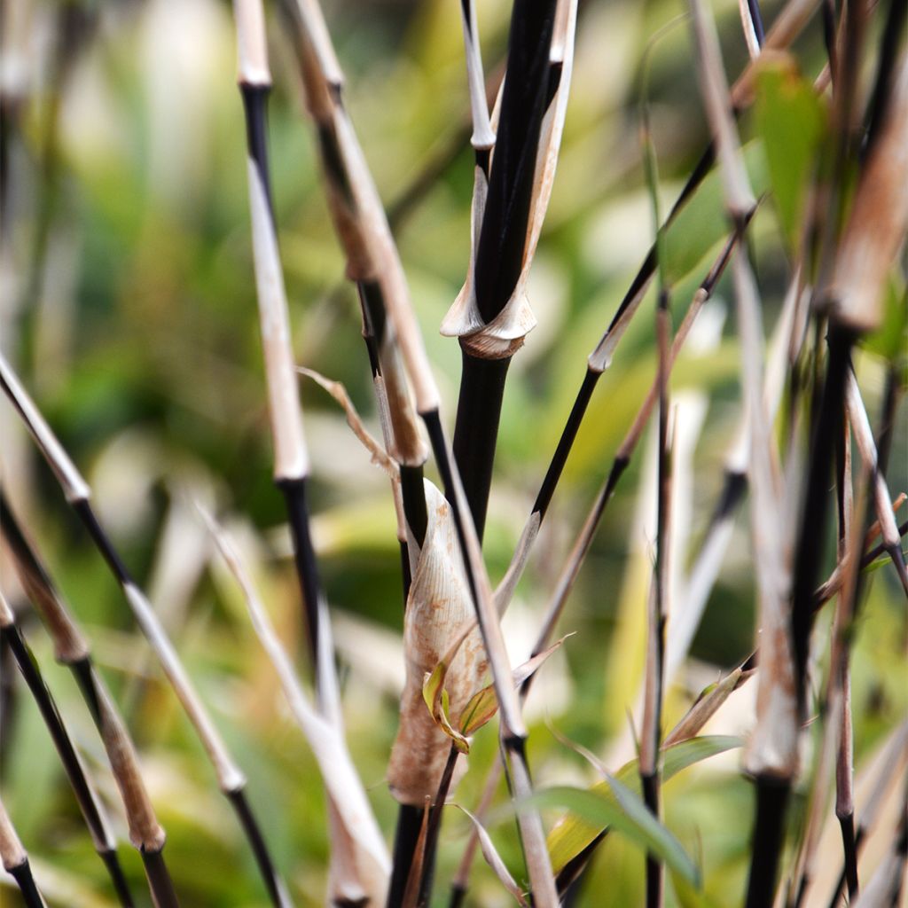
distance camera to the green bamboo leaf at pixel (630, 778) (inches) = 20
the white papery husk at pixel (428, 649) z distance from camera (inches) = 19
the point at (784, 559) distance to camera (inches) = 16
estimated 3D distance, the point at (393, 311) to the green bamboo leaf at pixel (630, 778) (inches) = 7
